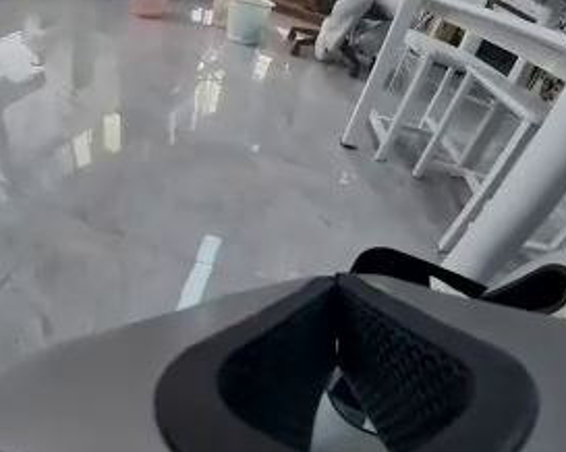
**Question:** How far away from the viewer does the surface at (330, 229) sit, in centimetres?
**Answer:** 75.5

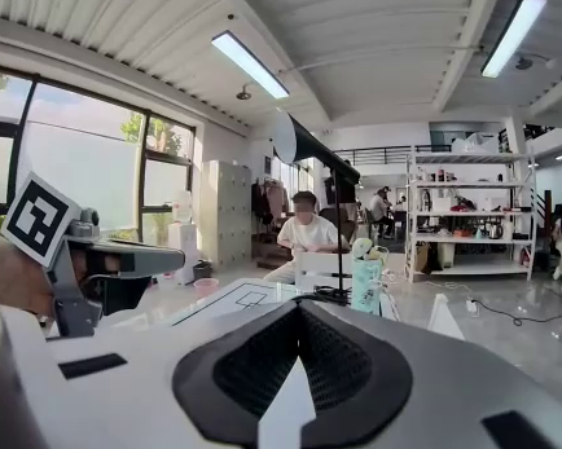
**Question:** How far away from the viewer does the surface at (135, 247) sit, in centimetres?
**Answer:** 18.0

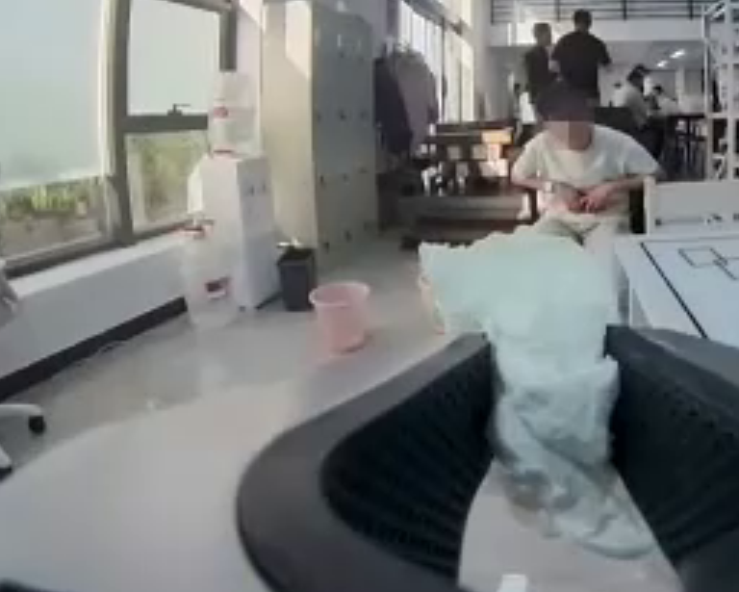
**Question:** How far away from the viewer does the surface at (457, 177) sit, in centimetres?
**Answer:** 419.8

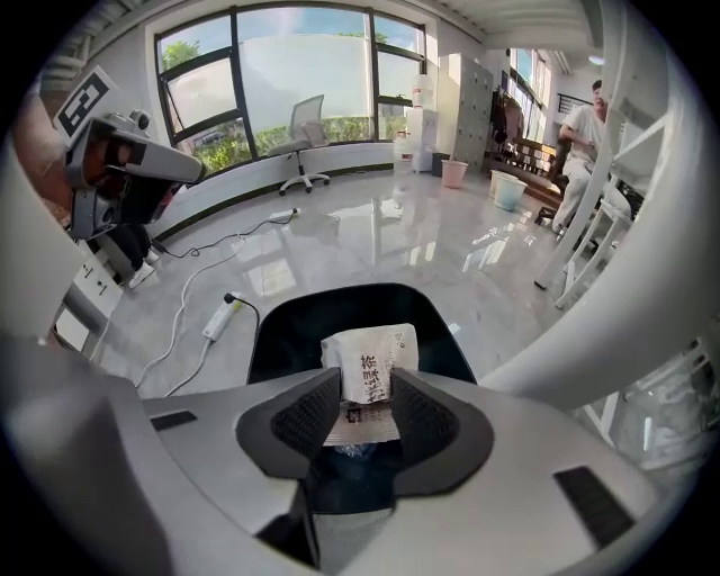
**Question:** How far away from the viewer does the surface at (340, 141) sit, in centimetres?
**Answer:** 192.9

